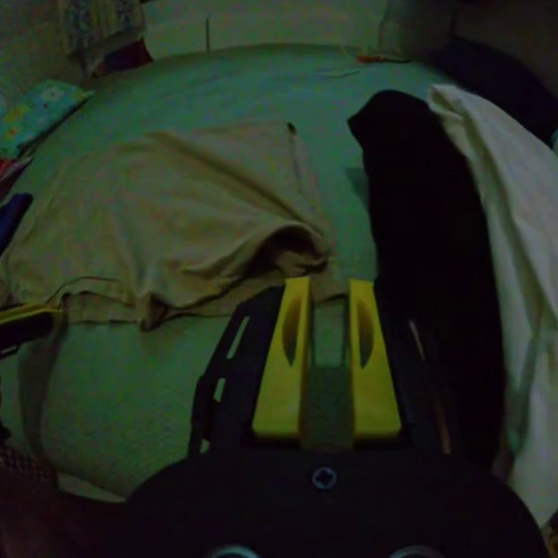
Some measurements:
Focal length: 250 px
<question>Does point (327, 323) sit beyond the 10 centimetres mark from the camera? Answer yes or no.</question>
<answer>Yes</answer>
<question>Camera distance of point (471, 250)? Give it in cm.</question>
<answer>16.7</answer>
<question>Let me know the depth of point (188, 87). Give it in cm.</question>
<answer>84.8</answer>
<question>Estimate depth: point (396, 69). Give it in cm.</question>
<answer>96.8</answer>
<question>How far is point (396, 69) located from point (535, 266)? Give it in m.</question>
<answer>1.473</answer>
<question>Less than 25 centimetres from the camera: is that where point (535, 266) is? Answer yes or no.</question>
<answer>Yes</answer>
